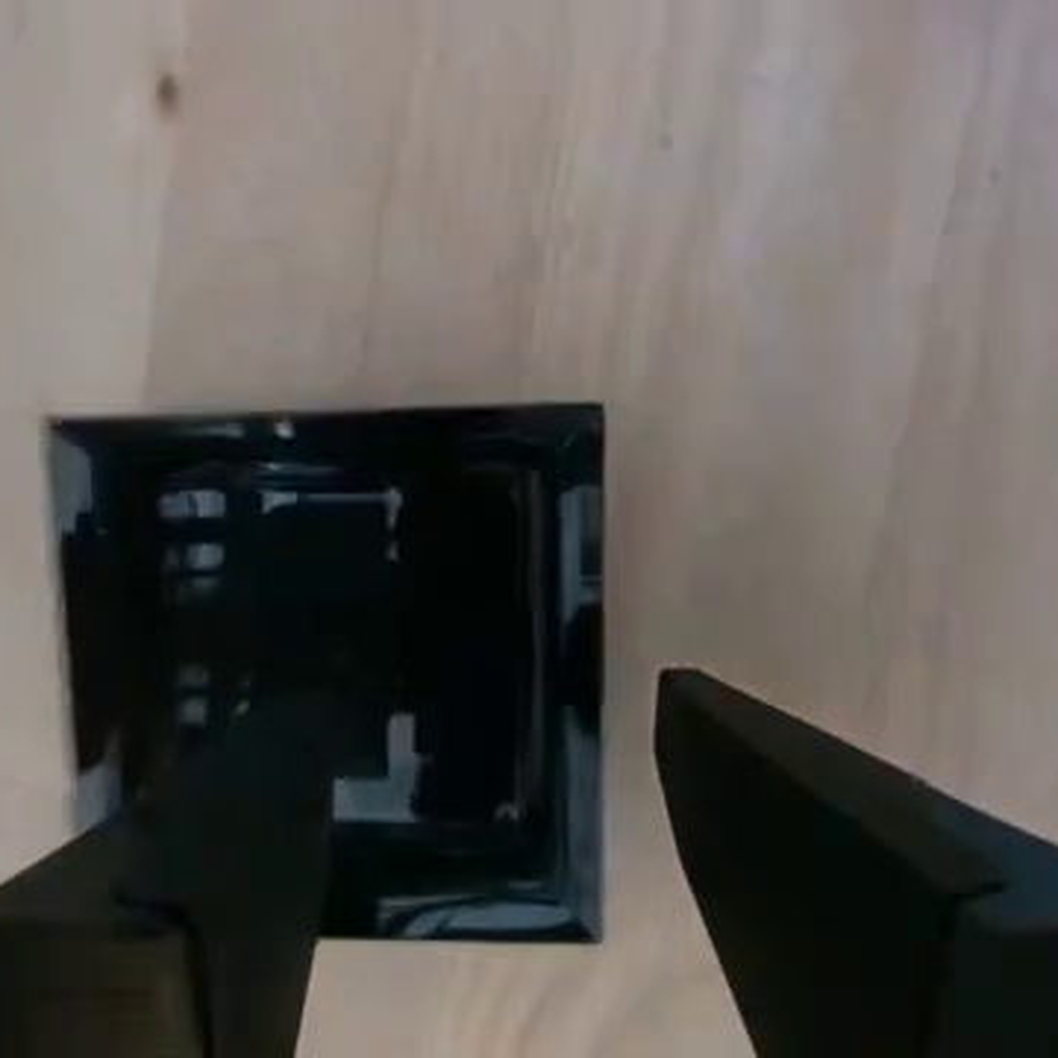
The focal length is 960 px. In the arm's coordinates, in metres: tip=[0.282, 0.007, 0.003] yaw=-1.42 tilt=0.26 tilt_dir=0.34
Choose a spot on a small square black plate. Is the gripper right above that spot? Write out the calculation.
Small square black plate: at (327, 662)
Going straight down, the gripper lands at: (485, 696)
Offset right in the image ~ -0.019 m
Offset up in the image ~ 0.004 m
Image right, in the arm's axes = (cos(yaw), sin(yaw)) = (cos(-1.42), sin(-1.42)) = (0.150, -0.989)
Image up, in the arm's axes = (-sin(yaw), cos(yaw)) = (0.989, 0.150)
Move = offset right * image right + offset up * image up = -0.019 * (0.150, -0.989) + 0.004 * (0.989, 0.150) = (0.001, 0.019) m
Goal = tip + move = (0.282, 0.007) + (0.001, 0.019) = (0.283, 0.026) m
Distance to move = sqrt(0.001**2 + 0.019**2) = 0.019 m
Lined up (within 0.02 m)? 0.019 < 0.02, so yes
